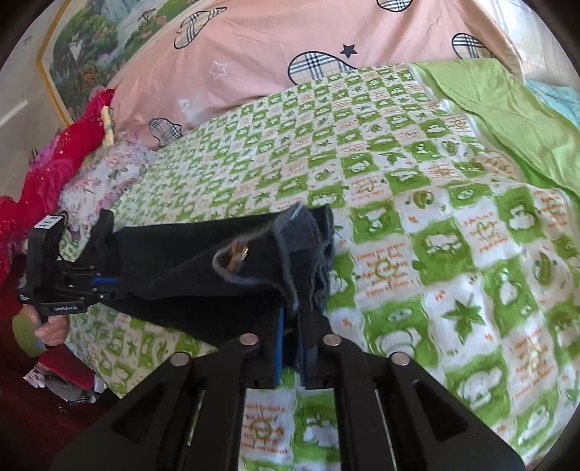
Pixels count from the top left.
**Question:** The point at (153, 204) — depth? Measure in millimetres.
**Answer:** Roughly 448 millimetres.

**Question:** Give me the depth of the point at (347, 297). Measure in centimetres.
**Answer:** Roughly 13.2 centimetres.

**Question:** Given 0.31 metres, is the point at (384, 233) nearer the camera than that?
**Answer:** Yes.

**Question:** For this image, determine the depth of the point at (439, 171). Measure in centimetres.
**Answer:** Roughly 17.1 centimetres.

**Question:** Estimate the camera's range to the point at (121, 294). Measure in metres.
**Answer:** Roughly 0.230 metres.

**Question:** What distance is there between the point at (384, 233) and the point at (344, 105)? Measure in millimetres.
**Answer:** Roughly 334 millimetres.

